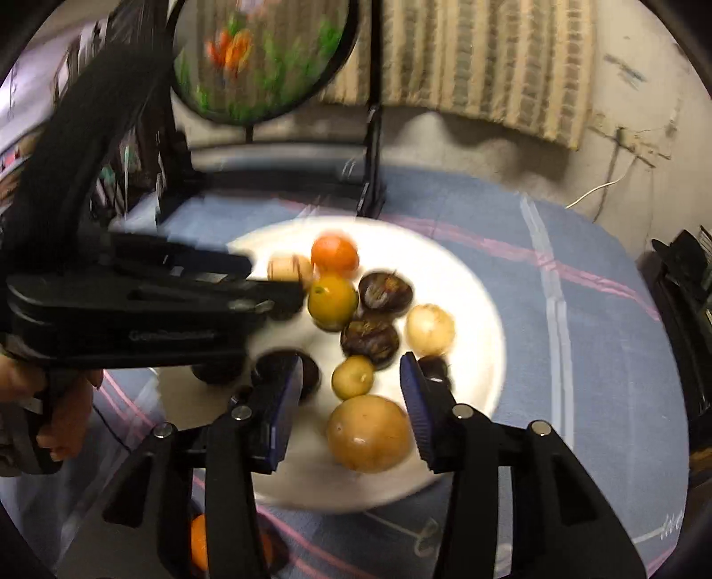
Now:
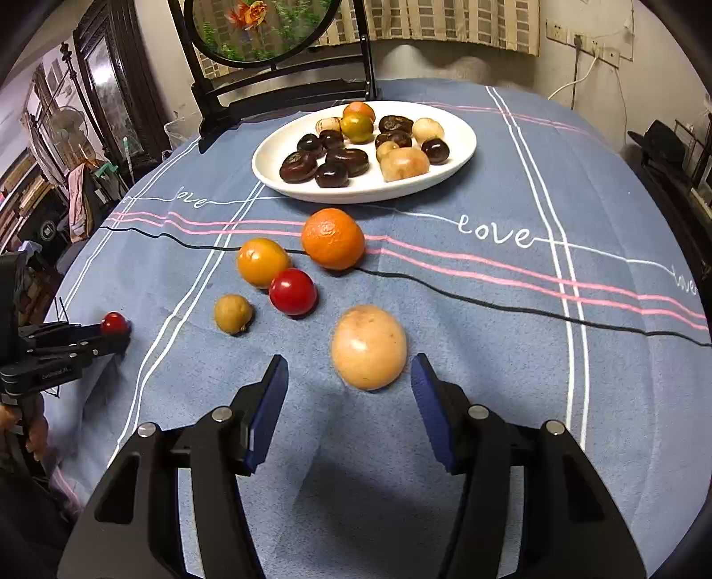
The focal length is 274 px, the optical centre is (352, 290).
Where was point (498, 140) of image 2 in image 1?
[530, 333]
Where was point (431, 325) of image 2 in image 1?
out of view
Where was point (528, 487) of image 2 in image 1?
on the gripper
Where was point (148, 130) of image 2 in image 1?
[149, 146]
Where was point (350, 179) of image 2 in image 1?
hidden
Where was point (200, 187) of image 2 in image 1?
hidden
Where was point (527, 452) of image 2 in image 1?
on the gripper
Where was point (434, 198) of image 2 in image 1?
hidden
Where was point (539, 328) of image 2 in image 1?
out of view
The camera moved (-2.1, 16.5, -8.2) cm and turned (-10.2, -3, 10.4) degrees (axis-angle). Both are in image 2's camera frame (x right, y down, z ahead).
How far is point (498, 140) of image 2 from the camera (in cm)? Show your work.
Match in image 1: (530, 333)
Lens distortion: too large to triangulate
Depth ≈ 27.1 cm
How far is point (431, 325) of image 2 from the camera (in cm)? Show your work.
Match in image 1: out of view, so can't triangulate
Depth ≈ 16.3 cm
